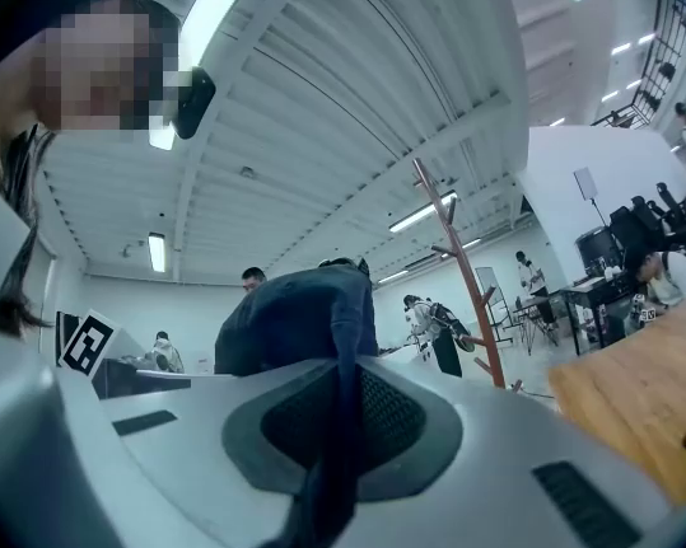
From the camera's viewpoint, the farther of point x=283, y=181 and point x=251, y=249 is point x=251, y=249.
For point x=229, y=207 versus point x=452, y=263, the deeper object is point x=452, y=263.
distance from point x=283, y=181 to point x=411, y=108 is roughly 1.63 metres
Ranking point x=411, y=108 and point x=322, y=160 by depth, the farther comes out as point x=322, y=160.
The distance from the camera to point x=420, y=120 is 1.60 metres.
Between point x=420, y=120 and point x=251, y=249, the distance is 3.39 metres.
As the crow flies, point x=229, y=207 to point x=452, y=263 is 6.11 metres.
